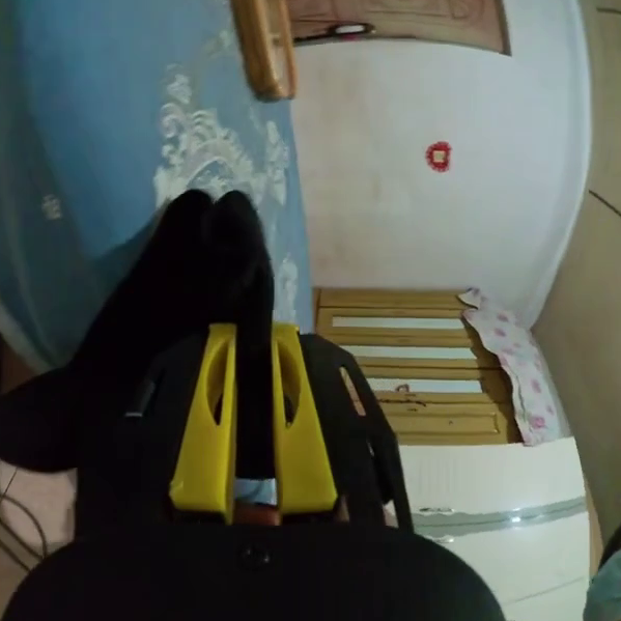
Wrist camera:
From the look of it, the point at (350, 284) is 399 cm from the camera.
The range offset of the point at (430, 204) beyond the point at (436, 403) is 47 cm.
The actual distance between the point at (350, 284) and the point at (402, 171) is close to 163 cm.
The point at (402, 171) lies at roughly 287 cm from the camera.
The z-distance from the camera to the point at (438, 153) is 268 cm.
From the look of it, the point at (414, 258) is 355 cm from the camera.
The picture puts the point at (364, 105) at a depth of 246 cm.
